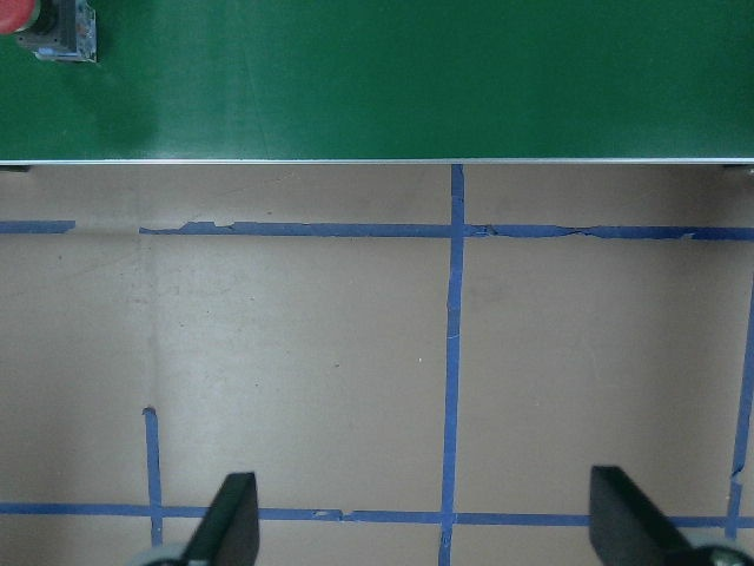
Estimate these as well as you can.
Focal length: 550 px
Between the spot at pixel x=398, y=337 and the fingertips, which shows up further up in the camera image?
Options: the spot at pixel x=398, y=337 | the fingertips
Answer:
the spot at pixel x=398, y=337
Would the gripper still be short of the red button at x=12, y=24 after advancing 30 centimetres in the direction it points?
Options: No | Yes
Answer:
No
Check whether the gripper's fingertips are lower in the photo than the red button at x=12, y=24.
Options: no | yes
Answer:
yes
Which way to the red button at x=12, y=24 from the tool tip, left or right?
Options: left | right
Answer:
left
